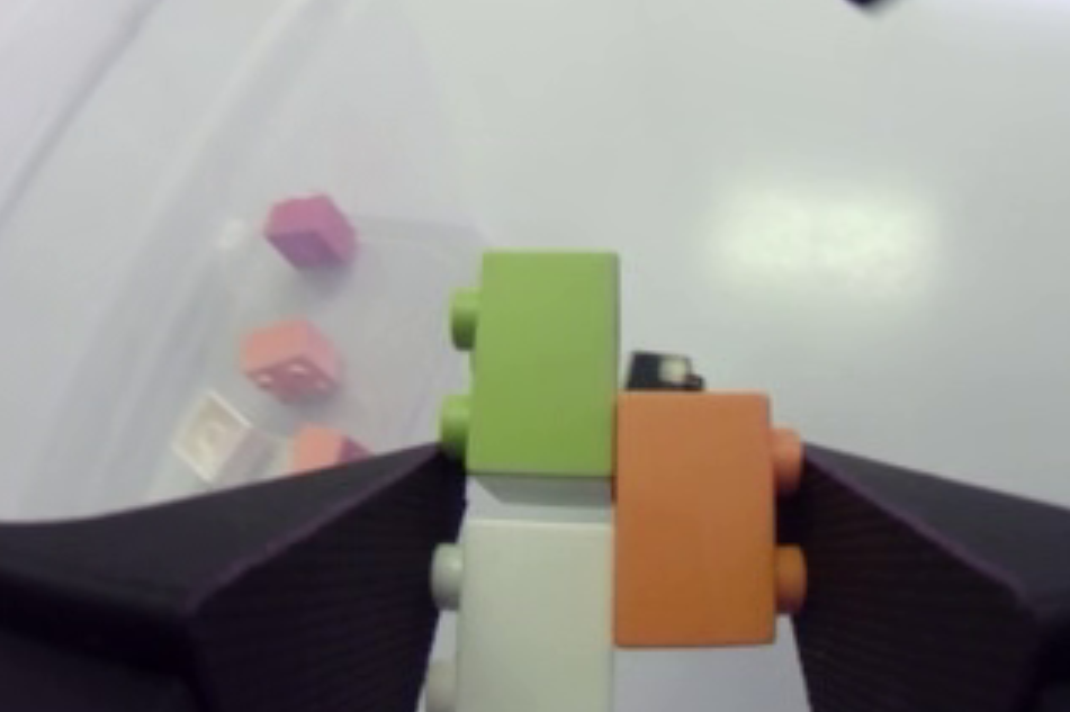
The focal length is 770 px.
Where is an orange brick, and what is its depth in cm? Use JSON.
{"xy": [700, 453], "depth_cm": 9.0}
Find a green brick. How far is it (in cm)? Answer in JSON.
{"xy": [535, 325], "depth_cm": 9.8}
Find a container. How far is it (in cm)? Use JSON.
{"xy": [99, 345], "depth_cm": 12.8}
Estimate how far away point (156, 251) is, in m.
0.140
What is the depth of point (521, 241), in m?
0.342
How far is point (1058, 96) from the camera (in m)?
0.328
